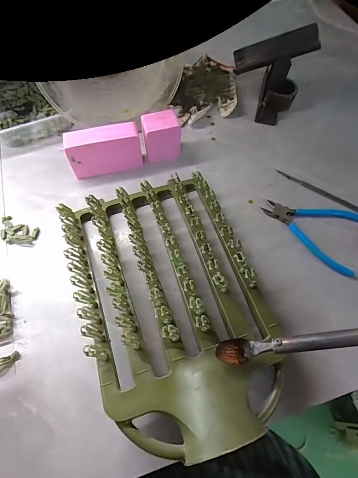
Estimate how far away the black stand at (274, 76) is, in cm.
52.1
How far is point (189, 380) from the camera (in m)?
0.33
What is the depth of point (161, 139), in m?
0.46
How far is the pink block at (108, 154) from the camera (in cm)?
47.2
